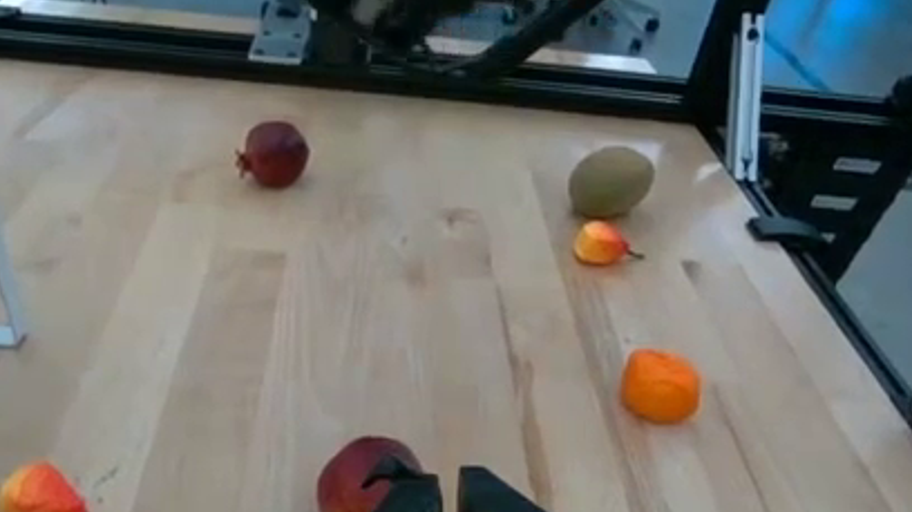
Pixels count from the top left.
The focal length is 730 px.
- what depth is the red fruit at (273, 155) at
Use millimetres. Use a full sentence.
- The red fruit at (273, 155) is at a depth of 529 millimetres.
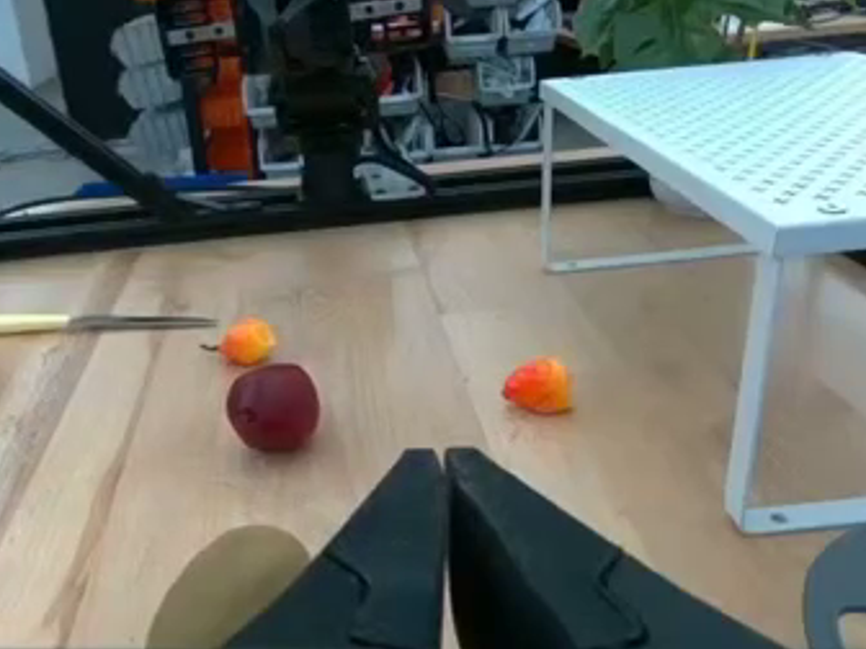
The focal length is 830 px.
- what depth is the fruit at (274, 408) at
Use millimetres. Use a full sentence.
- The fruit at (274, 408) is at a depth of 412 millimetres.
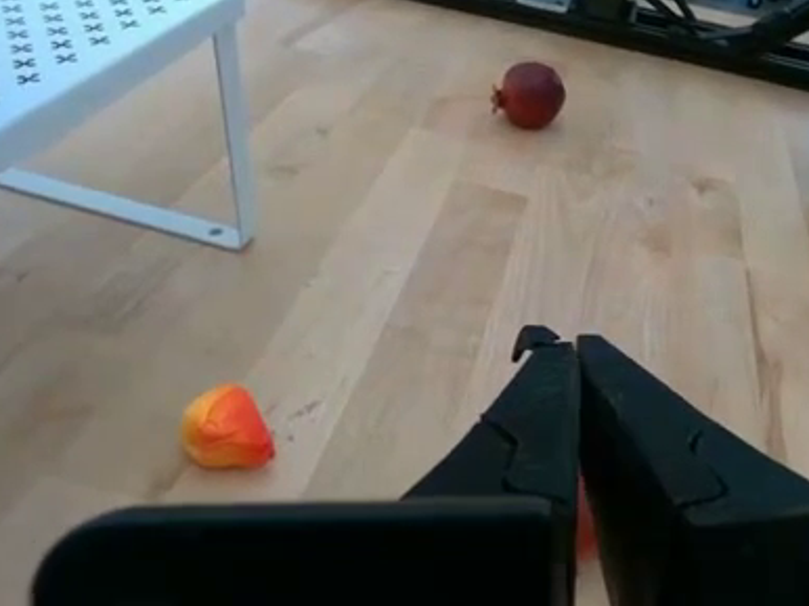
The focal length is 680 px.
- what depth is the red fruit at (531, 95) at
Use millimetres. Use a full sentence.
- The red fruit at (531, 95) is at a depth of 487 millimetres.
